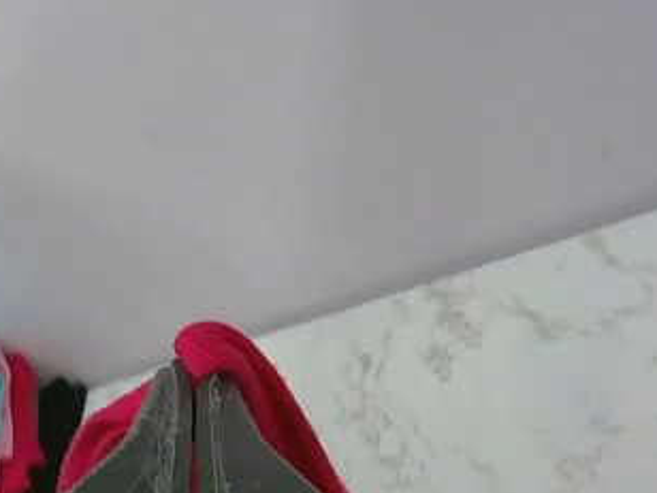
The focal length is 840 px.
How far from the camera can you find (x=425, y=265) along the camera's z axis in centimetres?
93.7

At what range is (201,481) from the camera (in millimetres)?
93

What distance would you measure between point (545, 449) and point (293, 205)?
33.7 centimetres

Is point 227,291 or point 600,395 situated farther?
point 227,291

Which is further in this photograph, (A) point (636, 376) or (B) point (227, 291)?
(B) point (227, 291)

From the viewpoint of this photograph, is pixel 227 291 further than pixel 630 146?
Yes

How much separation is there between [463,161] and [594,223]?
16.2 centimetres

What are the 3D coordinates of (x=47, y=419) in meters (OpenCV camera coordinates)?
(-0.355, 0.219, 1.014)

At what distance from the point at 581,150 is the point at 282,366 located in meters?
0.384

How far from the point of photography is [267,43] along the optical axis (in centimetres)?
75.3

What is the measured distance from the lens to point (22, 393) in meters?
0.997

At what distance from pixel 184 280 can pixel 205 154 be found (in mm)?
177

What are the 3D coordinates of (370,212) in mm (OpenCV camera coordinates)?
(41, -35, 886)

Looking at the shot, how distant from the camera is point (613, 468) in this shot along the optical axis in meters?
0.714

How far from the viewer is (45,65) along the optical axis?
75.3 cm

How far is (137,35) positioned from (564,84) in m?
0.388

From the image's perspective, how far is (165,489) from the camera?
0.290 ft

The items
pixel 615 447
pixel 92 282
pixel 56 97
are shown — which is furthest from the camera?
pixel 92 282

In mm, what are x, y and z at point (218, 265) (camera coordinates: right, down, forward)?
(-124, 22, 928)

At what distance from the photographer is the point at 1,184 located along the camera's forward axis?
2.766 ft

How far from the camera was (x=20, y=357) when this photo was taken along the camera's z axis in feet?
3.350

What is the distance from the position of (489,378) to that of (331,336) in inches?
7.72

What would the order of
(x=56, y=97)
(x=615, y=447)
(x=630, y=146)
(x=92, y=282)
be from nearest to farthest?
(x=615, y=447) → (x=56, y=97) → (x=630, y=146) → (x=92, y=282)
